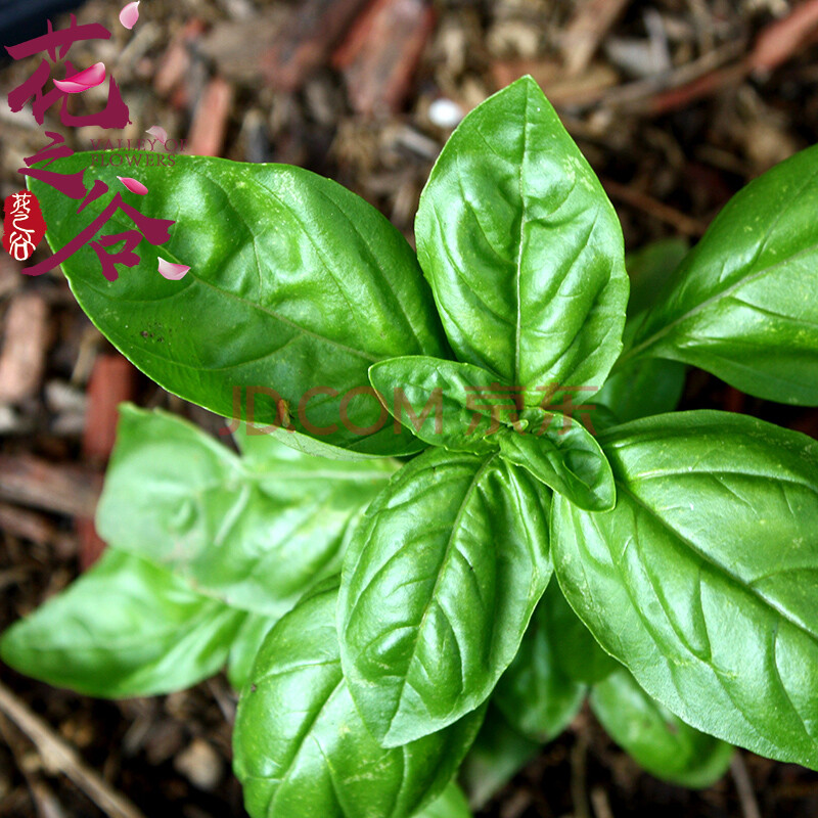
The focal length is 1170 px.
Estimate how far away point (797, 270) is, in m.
0.180
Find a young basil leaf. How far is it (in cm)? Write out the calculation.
Location: (258, 292)
Edge pixels: (31, 188), (442, 354)
Size in pixels = √((442 − 31)² + (354 − 188)²) = 443 px
Physical size ≈ 6.5 cm
Depth = focal length × physical size ÷ size in pixels = 1170 × 6.5 ÷ 443 = 17.2 cm
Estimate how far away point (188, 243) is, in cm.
16.7
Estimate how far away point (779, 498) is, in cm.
16.3
